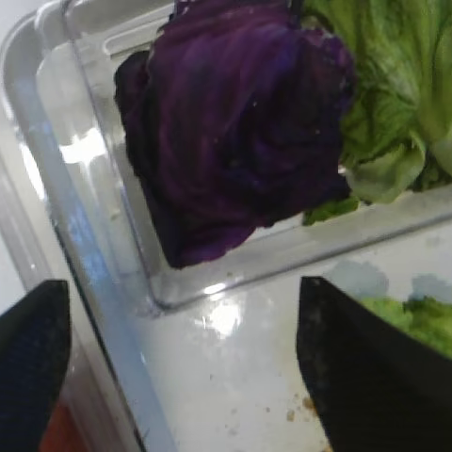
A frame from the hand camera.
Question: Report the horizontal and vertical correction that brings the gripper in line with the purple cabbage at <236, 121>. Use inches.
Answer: right by 0.9 in and up by 1.3 in

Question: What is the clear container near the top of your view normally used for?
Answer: It is normally used for holding or storing things such as food.

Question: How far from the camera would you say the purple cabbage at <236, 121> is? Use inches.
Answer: about 7.4 in

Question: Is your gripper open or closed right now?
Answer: The gripper is open, with a wide gap between its two dark fingers.

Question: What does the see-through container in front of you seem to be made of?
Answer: Clear plastic

